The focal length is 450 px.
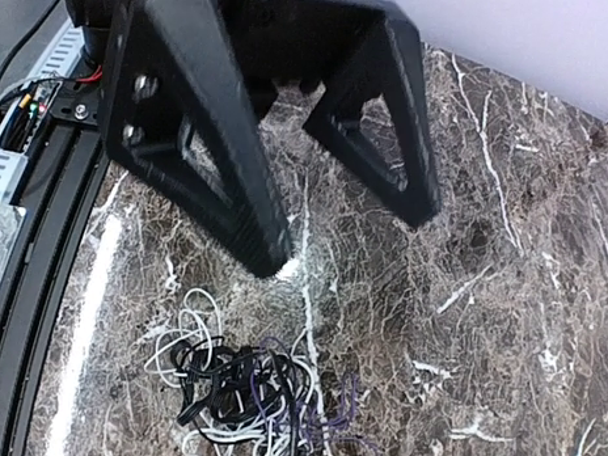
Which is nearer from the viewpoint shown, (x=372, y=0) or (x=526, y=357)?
(x=372, y=0)

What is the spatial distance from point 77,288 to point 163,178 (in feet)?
0.81

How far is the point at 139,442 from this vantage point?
0.954 feet

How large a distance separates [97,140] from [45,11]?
0.709 ft

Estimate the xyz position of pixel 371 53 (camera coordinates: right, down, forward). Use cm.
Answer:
(2.5, -6.4, 15.5)

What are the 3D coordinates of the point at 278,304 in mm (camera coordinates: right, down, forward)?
(-21, 62, 362)

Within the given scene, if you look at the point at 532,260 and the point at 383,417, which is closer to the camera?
the point at 383,417

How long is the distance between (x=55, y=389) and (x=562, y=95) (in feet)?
2.62

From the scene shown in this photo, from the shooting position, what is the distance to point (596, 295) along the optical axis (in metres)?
0.45

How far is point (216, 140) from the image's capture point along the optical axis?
10.9 centimetres

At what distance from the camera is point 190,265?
358 mm

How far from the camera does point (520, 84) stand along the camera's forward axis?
1.901ft

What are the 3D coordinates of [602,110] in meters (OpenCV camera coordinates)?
(0.527, -0.212, 0.658)

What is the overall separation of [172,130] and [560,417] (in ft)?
1.46

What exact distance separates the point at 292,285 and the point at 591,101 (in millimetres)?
632

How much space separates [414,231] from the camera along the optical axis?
423mm

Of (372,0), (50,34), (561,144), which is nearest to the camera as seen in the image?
(372,0)

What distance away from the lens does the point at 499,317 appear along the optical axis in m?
0.41

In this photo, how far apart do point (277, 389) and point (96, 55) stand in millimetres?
353

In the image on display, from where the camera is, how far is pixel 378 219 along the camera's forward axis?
419 millimetres

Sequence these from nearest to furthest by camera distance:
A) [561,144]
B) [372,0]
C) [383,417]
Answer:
[372,0] → [383,417] → [561,144]

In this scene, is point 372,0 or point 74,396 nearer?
point 372,0

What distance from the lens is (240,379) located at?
1.077 ft
